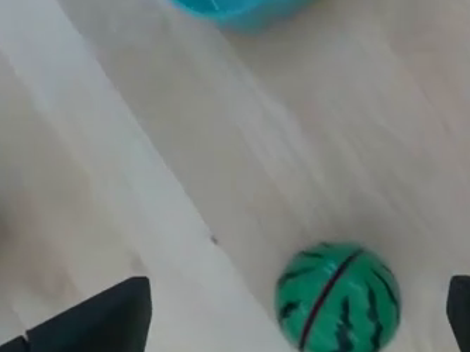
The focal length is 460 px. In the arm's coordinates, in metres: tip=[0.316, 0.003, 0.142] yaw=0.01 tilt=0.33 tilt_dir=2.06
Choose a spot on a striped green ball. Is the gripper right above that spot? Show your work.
Striped green ball: at (339, 303)
Spot straight below the gripper: (321, 250)
Error right in the picture ≈ 0.009 m
Error up in the picture ≈ -0.021 m
Picture right, in the arm's axes = (cos(yaw), sin(yaw)) = (cos(0.01), sin(0.01)) = (1.000, 0.010)
Picture up, in the arm's axes = (-sin(yaw), cos(yaw)) = (-0.010, 1.000)
Move = error right * picture right + error up * picture up = 0.009 * (1.000, 0.010) + (-0.021) * (-0.010, 1.000) = (0.009, -0.021) m
New position = tip + move = (0.316, 0.003) + (0.009, -0.021) = (0.325, -0.018) m
Length of the move = sqrt(0.009^2 + (-0.021)^2) = 0.023 m
Lined up (within 0.02 m)? 0.023 >= 0.02, so no
